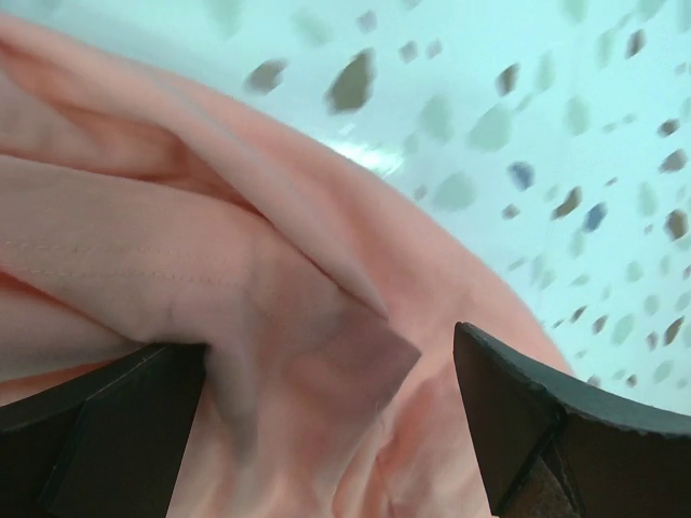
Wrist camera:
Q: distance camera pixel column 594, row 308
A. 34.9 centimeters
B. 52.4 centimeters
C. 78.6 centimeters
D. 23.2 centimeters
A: D.
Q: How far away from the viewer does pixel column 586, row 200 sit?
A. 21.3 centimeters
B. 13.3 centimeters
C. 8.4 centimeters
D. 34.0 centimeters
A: A.
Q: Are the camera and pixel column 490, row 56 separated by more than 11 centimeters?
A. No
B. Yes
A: B.
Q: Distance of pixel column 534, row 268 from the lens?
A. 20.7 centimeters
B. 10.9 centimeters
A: A.
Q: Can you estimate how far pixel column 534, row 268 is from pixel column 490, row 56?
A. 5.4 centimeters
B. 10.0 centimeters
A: B.
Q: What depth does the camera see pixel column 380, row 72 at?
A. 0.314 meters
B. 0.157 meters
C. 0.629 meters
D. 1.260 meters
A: B.
